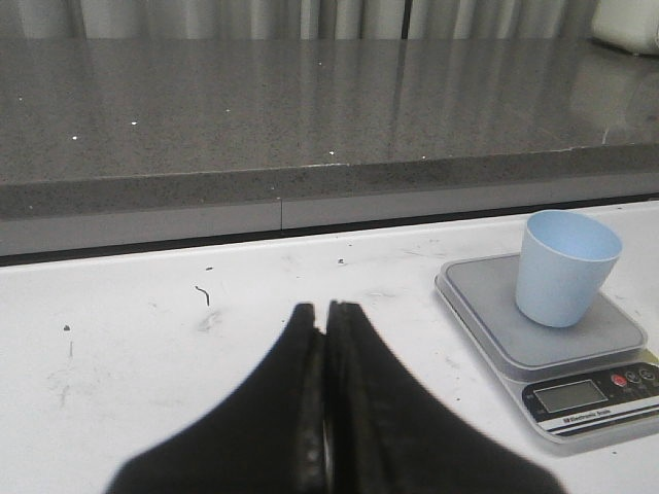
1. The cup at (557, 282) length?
The length of the cup at (557, 282) is about 10.0 centimetres.
